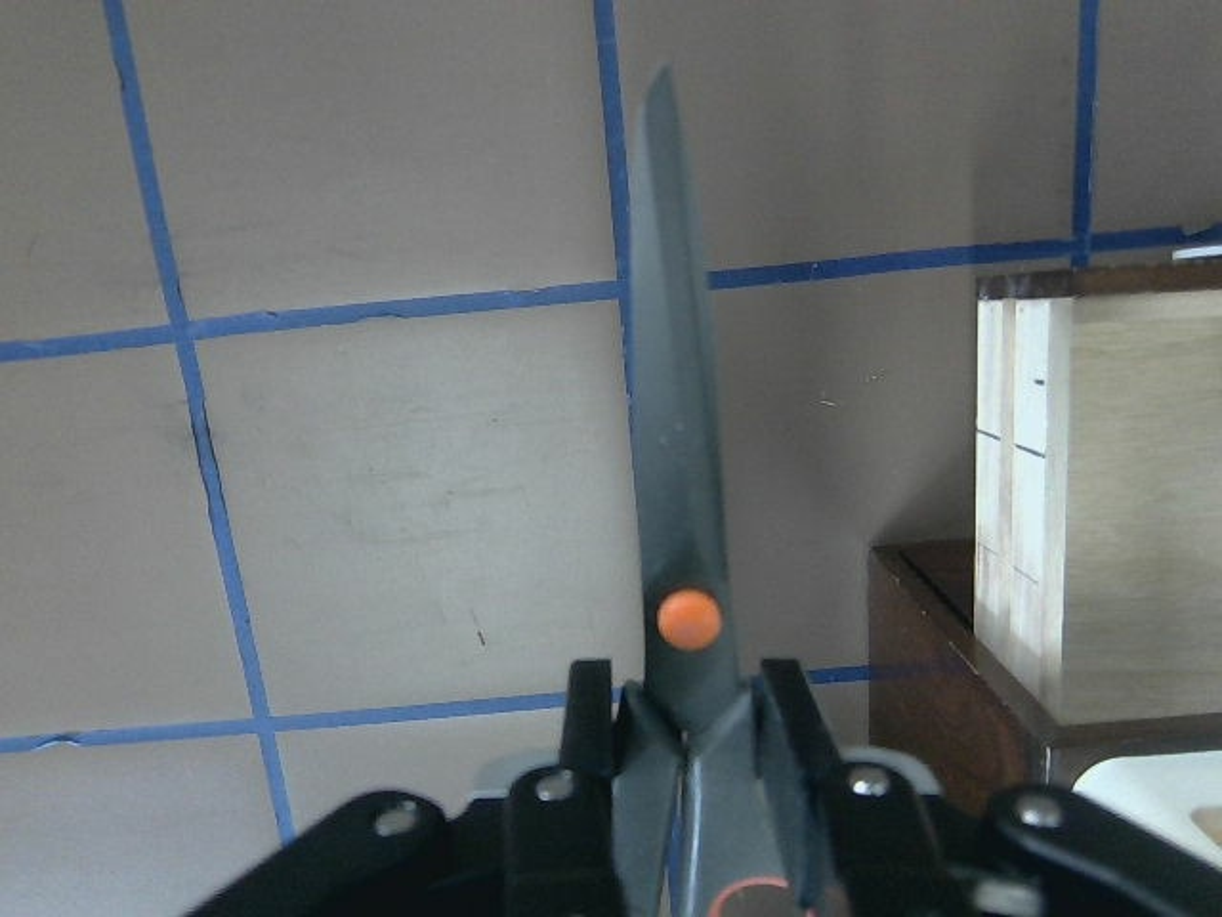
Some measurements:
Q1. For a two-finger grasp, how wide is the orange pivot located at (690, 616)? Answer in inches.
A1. around 0.4in

